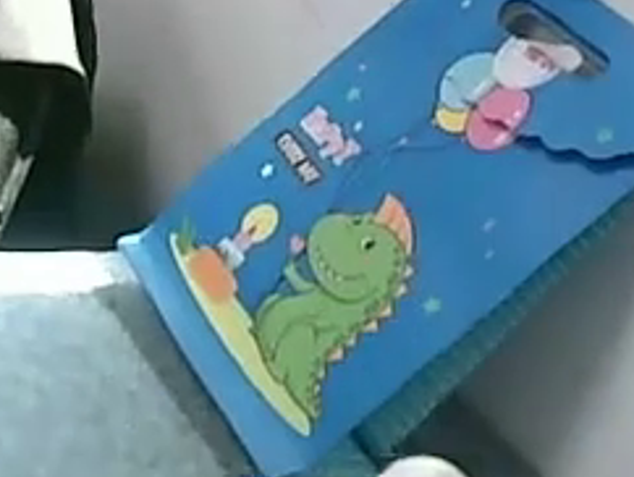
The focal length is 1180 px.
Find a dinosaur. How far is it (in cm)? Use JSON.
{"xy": [339, 300], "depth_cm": 53.1}
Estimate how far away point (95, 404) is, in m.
0.53
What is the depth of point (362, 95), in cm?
57.5
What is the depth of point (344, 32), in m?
0.68
